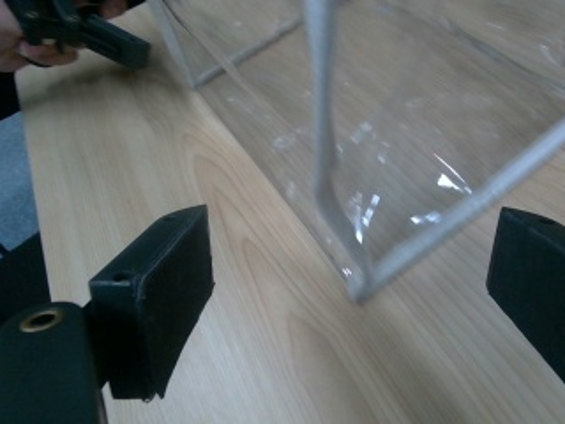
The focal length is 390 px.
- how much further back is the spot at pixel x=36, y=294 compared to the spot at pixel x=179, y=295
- 238 mm
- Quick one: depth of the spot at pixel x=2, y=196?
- 1297 mm
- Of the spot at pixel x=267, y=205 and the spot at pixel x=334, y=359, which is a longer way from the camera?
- The spot at pixel x=267, y=205
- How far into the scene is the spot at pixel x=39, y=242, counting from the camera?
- 358 mm
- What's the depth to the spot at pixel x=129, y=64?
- 280 mm
